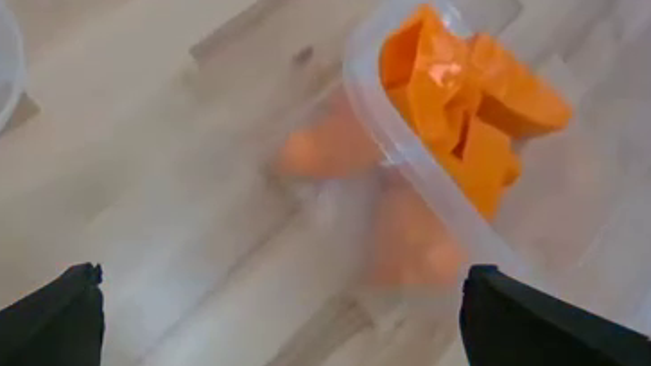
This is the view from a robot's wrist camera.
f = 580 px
greater camera distance (the spot at (416, 329), the spot at (551, 182)) = the spot at (551, 182)
greater camera distance (the spot at (605, 133), the spot at (445, 40)) = the spot at (605, 133)
d(the spot at (416, 329), the spot at (336, 305)) = 63 mm
point-to-point distance the spot at (447, 34)–the spot at (551, 182) = 168 mm
depth reading for the spot at (336, 305) = 374 mm
